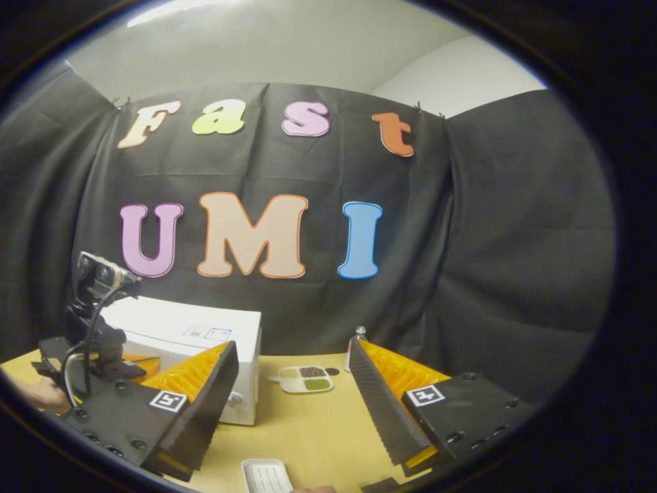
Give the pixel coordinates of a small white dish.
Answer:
[265,476]

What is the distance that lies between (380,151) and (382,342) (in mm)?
938

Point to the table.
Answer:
[317,424]

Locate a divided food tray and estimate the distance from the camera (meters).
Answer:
(303, 378), 0.568 meters

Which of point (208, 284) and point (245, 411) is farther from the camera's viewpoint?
point (208, 284)

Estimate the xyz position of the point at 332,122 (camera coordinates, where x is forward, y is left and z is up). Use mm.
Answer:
(817, -42, 615)

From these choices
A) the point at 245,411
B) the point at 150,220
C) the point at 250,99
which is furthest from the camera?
the point at 250,99

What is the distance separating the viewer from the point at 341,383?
58.2 cm

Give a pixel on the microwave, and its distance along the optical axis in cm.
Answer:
[194, 335], 34.0 cm

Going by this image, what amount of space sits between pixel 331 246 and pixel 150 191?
74.0 centimetres

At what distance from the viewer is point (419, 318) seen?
91.0cm

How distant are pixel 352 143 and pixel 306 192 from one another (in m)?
0.338

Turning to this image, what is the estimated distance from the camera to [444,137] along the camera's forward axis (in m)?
0.964

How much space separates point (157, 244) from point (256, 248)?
38.1cm

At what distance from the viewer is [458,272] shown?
2.694 feet

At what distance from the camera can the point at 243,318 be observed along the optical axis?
50.4cm

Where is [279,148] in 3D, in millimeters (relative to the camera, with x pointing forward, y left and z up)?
(750, 173, 432)

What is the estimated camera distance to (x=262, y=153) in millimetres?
732

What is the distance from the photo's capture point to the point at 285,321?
725mm

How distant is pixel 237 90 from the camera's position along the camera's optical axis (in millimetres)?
725

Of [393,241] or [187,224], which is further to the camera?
[393,241]
